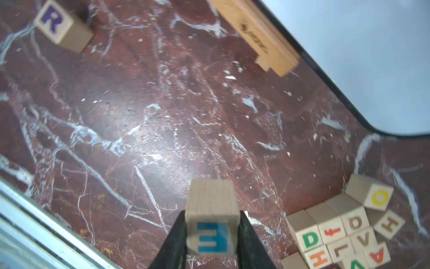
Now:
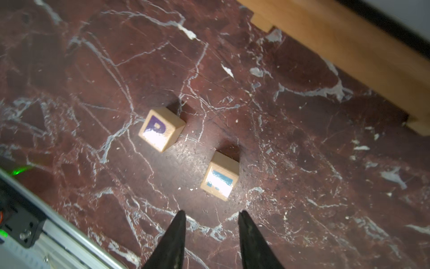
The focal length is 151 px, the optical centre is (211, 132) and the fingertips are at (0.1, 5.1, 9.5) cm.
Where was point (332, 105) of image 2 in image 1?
[212, 40]
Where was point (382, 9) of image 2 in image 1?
out of view
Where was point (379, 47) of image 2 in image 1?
out of view
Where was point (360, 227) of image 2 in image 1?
[228, 143]
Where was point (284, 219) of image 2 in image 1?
[174, 135]
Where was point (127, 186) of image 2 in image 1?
[25, 93]
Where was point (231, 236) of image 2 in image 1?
[129, 150]
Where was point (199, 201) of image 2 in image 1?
[101, 114]
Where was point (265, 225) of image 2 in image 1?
[159, 140]
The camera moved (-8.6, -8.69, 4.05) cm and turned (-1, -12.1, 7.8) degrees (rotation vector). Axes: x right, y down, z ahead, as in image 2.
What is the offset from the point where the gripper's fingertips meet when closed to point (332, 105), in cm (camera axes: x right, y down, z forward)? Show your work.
Same point in image 1: (212, 40)
Lens distortion: small
Corrected for the turn = (212, 40) rotated by (1, 12.1, -7.8) degrees = (231, 33)
Disparity in x = 231 - 332 = -101 px
Pixels from centre = 231 - 211 = 20 px
Depth = (focal length * move right - pixels from centre * move ahead) / disparity = (151 * (-8.6) - 20 * 4.05) / (-101) = (-1298.6 - 81) / (-101) = -1379.6 / (-101) = 13.7 cm
Right of the camera ~ 11.0 cm
Down from the camera ~ -2.2 cm
From the fingertips = (right, down, depth) - fingertips = (11.0, -2.2, 13.7) - (0.1, 5.1, 9.5) = (10.9, -7.3, 4.2) cm
Between the fingers? no
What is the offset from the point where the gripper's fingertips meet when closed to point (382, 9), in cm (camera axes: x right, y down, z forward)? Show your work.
Same point in image 1: out of view, so can't triangulate
Depth by eye ~ 7.7 cm
Right of the camera ~ 8.8 cm
Down from the camera ~ -5.9 cm
From the fingertips = (right, down, depth) - fingertips = (8.8, -5.9, 7.7) - (0.1, 5.1, 9.5) = (8.7, -11.0, -1.8) cm
Between the fingers? no
